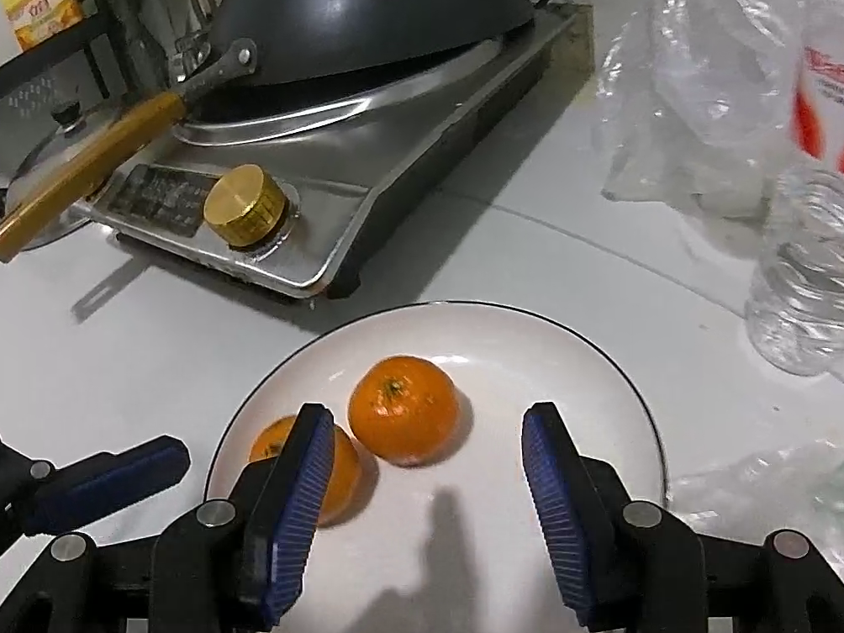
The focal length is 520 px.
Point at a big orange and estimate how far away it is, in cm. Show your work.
Position in the image: (403, 406)
Edge pixels: (379, 457), (430, 362)
Span in the image = sqrt((430 - 379)**2 + (457 - 362)**2) = 108 px
Physical span ~ 4.2 cm
Depth = focal length * physical span / span in the image = 520 * 4.2 / 108 = 20.2 cm
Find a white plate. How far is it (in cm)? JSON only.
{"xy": [427, 603], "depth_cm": 16.0}
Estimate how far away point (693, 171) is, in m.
0.285
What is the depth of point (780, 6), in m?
0.157
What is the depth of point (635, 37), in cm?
26.1
